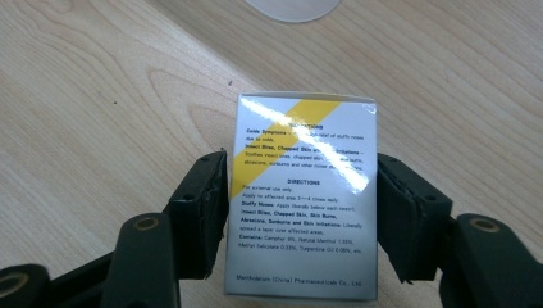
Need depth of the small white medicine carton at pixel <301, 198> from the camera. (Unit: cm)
8.3

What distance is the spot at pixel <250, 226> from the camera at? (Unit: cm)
8.2

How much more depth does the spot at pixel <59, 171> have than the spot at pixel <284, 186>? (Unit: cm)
4.6

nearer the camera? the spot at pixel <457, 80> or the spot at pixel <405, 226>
spot at pixel <405, 226>

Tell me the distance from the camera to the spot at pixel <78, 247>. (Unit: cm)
12.4

